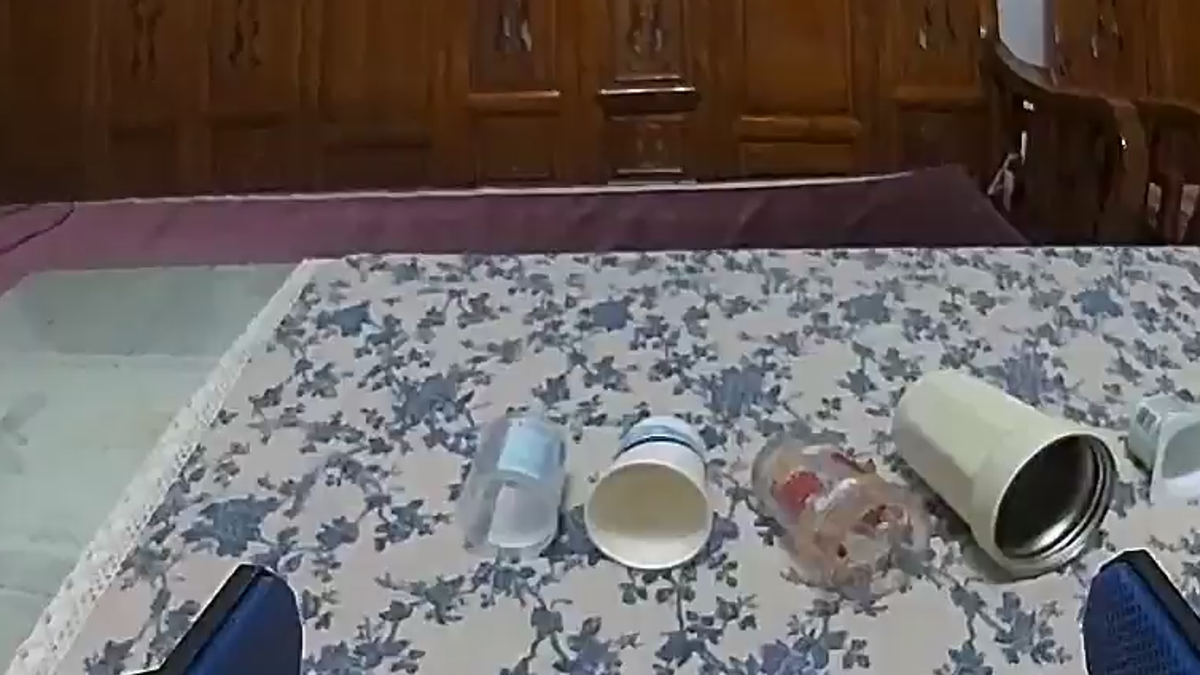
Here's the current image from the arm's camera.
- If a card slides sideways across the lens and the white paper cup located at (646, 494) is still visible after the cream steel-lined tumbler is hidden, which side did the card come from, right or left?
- Right
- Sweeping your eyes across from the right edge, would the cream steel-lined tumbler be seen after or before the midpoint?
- Before
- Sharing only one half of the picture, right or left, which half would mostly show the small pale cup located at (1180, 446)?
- Right
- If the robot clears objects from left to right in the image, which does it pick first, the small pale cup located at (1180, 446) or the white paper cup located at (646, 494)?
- The white paper cup
